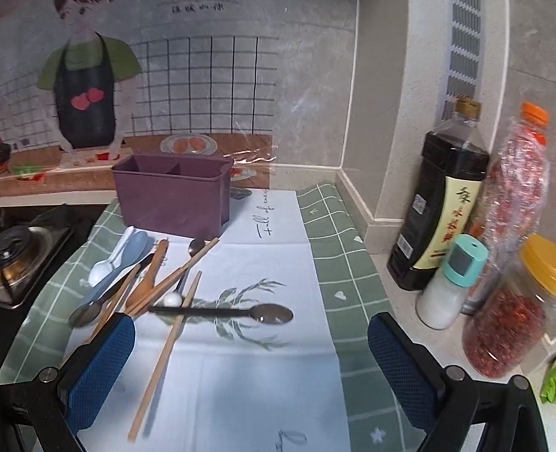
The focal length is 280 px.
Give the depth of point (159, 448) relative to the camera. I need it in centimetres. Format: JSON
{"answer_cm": 16.5}
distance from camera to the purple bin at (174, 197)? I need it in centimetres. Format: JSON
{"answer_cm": 38.3}
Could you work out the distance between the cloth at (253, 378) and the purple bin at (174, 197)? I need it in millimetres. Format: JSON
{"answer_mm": 269}
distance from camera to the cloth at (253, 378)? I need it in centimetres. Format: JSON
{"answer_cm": 24.0}
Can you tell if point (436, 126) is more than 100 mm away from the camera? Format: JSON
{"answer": true}
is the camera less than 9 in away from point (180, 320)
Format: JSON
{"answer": false}
